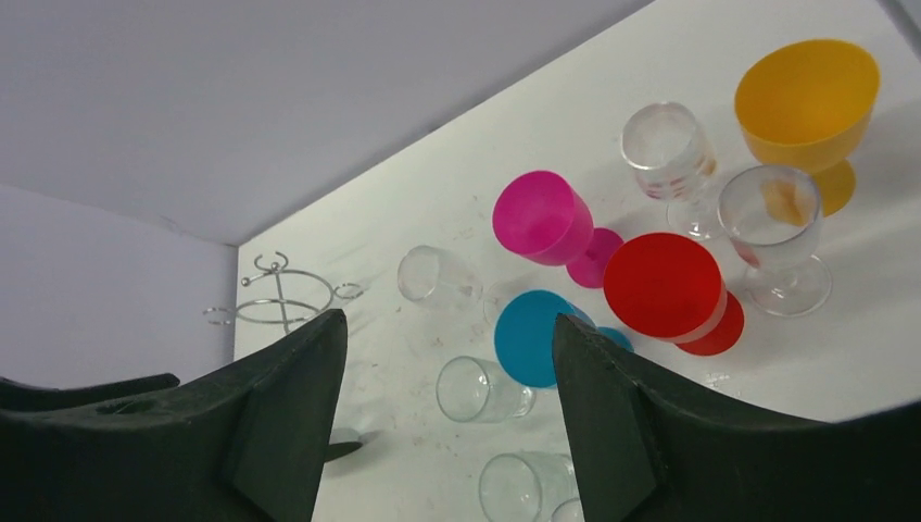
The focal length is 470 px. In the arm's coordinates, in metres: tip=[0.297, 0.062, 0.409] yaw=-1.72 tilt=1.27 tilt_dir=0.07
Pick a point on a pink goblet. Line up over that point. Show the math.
Pink goblet: pixel (545, 228)
Where the gripper would land: (695, 386)
Gap right in the picture ≈ -0.087 m
Gap up in the picture ≈ 0.143 m
Picture right, in the arm's axes = (cos(yaw), sin(yaw)) = (cos(-1.72), sin(-1.72)) = (-0.149, -0.989)
Picture up, in the arm's axes = (-sin(yaw), cos(yaw)) = (0.989, -0.149)
Move = gap right × picture right + gap up × picture up = -0.087 × (-0.149, -0.989) + 0.143 × (0.989, -0.149) = (0.154, 0.065) m
Target = tip + move = (0.297, 0.062) + (0.154, 0.065) = (0.451, 0.127) m
Distance to move = √(0.154² + 0.065²) = 0.167 m
Lined up before moving (within 0.02 m)? 0.167 ≥ 0.02, so no
